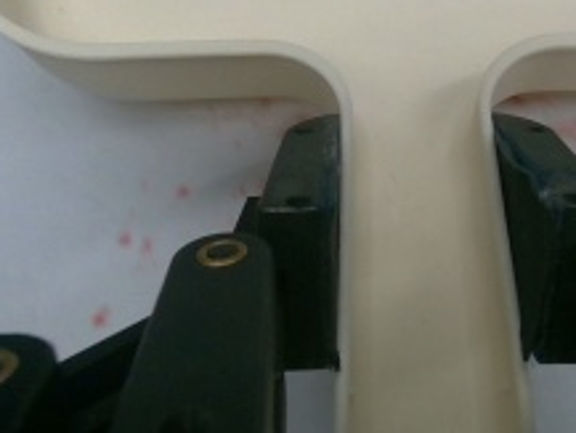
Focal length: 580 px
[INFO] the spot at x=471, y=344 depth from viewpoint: 9.1 cm
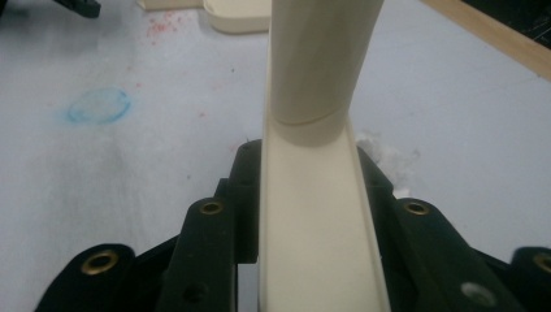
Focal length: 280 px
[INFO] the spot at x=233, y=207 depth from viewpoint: 7.3 cm
